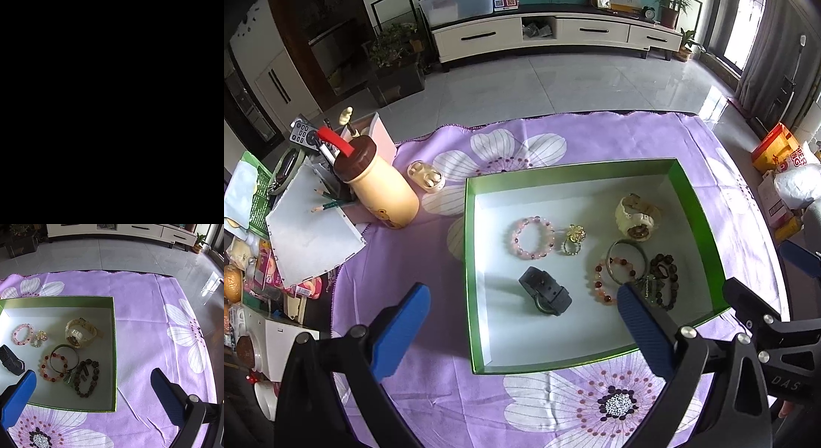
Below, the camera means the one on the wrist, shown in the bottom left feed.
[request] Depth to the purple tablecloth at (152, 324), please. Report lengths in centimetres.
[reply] about 33.4 centimetres
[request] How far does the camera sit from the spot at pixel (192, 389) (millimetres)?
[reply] about 264 millimetres
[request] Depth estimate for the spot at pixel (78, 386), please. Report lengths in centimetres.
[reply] about 24.3 centimetres
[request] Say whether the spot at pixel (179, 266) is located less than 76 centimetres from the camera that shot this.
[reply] nope
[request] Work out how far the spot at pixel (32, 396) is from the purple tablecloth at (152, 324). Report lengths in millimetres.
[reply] about 318 millimetres
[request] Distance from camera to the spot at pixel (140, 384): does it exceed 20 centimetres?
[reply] yep
